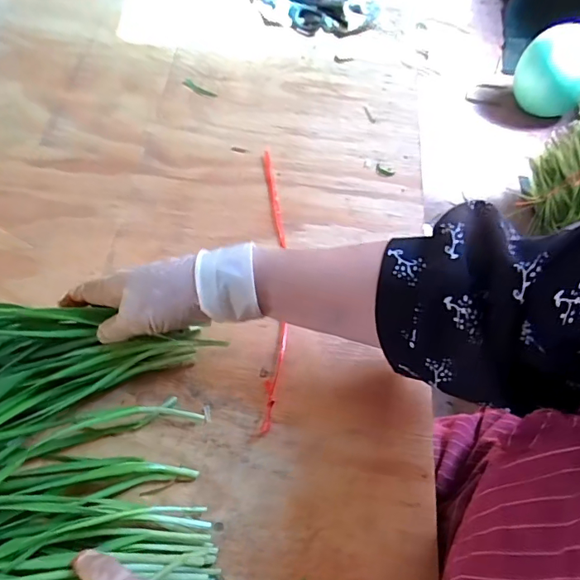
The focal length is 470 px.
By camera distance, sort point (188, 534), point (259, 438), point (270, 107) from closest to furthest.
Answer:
1. point (188, 534)
2. point (259, 438)
3. point (270, 107)

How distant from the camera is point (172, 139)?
566 mm

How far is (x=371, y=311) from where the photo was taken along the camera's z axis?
330mm

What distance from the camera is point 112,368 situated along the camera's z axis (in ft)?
1.162

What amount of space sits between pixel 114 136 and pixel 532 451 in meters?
0.528

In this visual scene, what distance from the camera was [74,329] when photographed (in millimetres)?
363

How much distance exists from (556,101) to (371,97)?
1.202 m

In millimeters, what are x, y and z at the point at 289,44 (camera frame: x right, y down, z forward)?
(-4, -311, 701)

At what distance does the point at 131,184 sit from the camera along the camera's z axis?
51.6 cm

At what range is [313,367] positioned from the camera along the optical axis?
0.402 meters

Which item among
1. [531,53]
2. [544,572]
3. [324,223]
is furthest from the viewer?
[531,53]

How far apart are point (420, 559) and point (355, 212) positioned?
0.346 m

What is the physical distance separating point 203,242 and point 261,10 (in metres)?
0.413

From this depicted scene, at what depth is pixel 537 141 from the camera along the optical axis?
61.71 inches

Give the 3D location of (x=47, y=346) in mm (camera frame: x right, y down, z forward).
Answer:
(-191, 47, 356)

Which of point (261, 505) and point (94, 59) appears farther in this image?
point (94, 59)

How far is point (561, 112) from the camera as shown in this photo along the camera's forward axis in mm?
1612

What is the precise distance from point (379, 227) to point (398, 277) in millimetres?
206

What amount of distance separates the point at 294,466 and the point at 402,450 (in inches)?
3.53

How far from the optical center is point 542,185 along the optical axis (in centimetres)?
131.3

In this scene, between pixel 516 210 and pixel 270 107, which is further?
pixel 516 210

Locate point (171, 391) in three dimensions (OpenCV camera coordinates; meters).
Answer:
(-0.100, 0.088, 0.378)

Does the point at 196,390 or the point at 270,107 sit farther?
the point at 270,107
